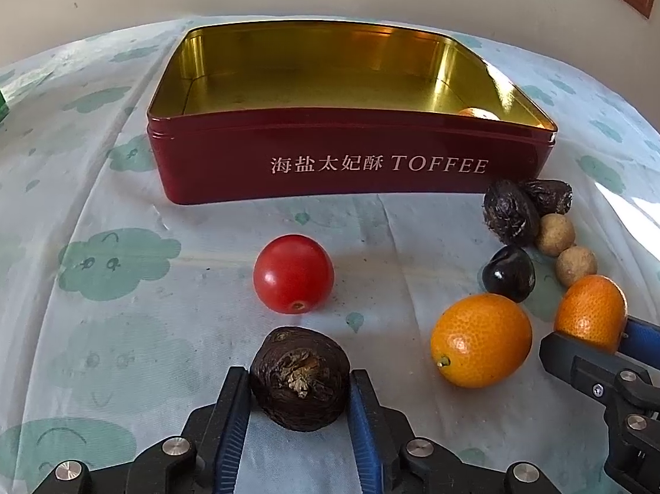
Taking the top-left corner as the origin, which would have the minimum y pixel coordinate, the red tomato located at (292, 277) or the wrinkled dark fruit located at (299, 370)? -> the red tomato
Which of the wrinkled dark fruit located at (299, 370) or the red tomato located at (292, 277) survives longer if the picture is cropped downward from its top? -> the wrinkled dark fruit
